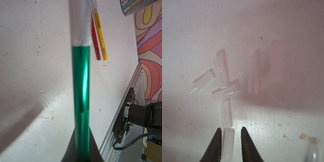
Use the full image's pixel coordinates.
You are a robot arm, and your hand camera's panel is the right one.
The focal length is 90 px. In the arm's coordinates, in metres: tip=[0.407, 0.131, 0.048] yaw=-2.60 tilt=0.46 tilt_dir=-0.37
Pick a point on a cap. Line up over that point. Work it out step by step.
Cap: at (228, 141)
Where the gripper would land: (240, 115)
Gap right in the picture ≈ -0.020 m
Gap up in the picture ≈ -0.044 m
Picture right, in the arm's axes = (cos(yaw), sin(yaw)) = (cos(-2.60), sin(-2.60)) = (-0.857, -0.516)
Picture up, in the arm's axes = (-sin(yaw), cos(yaw)) = (0.516, -0.857)
Move = gap right × picture right + gap up × picture up = -0.020 × (-0.857, -0.516) + (-0.044) × (0.516, -0.857) = (-0.006, 0.048) m
Target = tip + move = (0.407, 0.131) + (-0.006, 0.048) = (0.401, 0.179) m
Length of the move = √((-0.006)² + 0.048²) = 0.048 m
Lined up to begin with (within 0.02 m)? 0.048 ≥ 0.02, so no
